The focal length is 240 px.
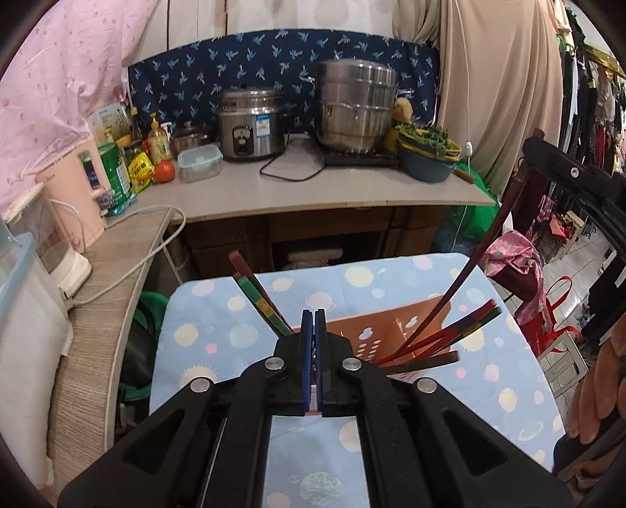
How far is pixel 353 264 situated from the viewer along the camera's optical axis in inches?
18.86

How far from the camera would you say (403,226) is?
0.881 m

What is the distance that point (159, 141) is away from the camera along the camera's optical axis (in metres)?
0.717

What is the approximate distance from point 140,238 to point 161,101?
79.5 cm

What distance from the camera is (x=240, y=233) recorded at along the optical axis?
74.7 cm

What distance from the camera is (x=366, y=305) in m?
0.407

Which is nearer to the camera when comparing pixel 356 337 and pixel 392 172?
pixel 356 337

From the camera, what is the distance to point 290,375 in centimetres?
7.6

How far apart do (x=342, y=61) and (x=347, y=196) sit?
1.454 ft

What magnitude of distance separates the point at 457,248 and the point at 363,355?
3.165ft

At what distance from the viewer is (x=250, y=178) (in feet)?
2.274

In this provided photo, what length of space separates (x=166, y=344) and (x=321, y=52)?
1125mm

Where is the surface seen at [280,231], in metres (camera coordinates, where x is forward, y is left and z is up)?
(0.748, 0.105, 0.069)

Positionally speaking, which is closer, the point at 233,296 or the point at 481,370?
the point at 481,370

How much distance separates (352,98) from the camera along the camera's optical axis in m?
0.623

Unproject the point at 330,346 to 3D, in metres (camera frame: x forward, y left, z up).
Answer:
(0.092, -0.007, -0.038)

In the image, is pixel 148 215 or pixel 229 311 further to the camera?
pixel 148 215

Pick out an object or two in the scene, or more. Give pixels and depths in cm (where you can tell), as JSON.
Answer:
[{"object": "pink perforated utensil basket", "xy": [395, 324], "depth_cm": 25.1}, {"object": "blue spotted table", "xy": [219, 332], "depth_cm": 36.0}, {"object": "rice cooker", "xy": [250, 129], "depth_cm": 69.5}, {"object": "pink kettle", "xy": [86, 188]}, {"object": "counter", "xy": [313, 188], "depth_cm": 65.6}, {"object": "steel steamer pot", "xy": [352, 110], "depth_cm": 63.8}]
